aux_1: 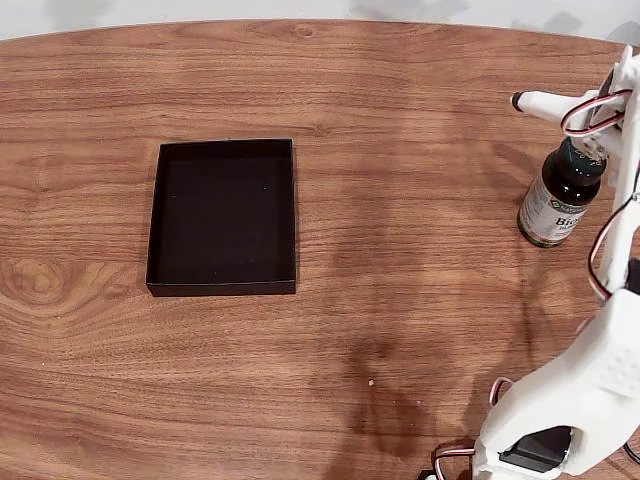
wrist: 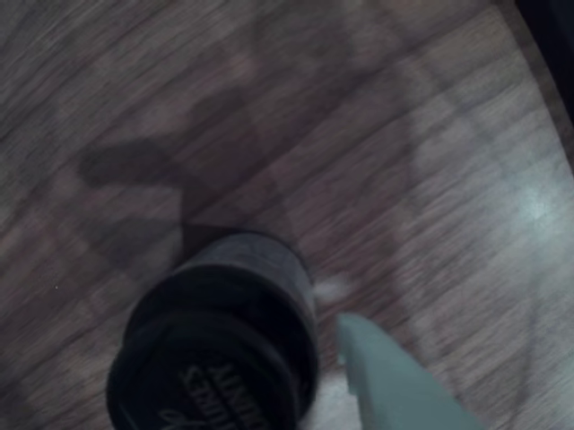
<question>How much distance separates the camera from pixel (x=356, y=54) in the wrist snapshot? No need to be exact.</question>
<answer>It's 0.15 m away.</answer>
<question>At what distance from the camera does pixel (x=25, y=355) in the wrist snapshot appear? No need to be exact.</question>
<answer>The depth is 0.17 m.</answer>
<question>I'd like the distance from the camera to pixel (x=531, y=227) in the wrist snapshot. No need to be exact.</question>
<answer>Around 0.16 m.</answer>
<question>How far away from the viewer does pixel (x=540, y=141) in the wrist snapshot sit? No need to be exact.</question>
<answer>I'd estimate 0.16 m.</answer>
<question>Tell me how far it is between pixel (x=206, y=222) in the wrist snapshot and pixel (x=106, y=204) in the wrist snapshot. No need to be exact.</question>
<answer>0.04 m or so.</answer>
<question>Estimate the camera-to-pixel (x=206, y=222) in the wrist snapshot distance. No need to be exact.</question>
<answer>I'd say 0.16 m.</answer>
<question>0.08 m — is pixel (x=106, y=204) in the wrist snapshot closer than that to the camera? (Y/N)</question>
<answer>N</answer>
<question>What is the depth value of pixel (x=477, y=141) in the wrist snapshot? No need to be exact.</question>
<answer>Looks like 0.16 m.</answer>
